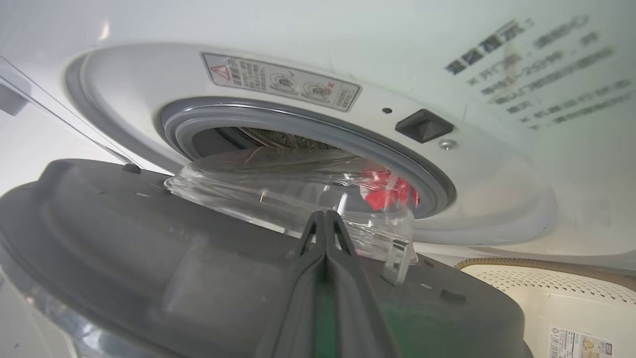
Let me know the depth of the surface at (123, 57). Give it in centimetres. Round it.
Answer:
13 centimetres
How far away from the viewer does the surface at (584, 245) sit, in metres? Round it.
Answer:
0.22 metres
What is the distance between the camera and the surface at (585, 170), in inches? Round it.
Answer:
5 inches
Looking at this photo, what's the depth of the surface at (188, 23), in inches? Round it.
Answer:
4 inches
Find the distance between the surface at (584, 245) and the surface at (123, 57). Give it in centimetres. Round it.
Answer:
40 centimetres
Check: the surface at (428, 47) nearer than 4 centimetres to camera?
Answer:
no
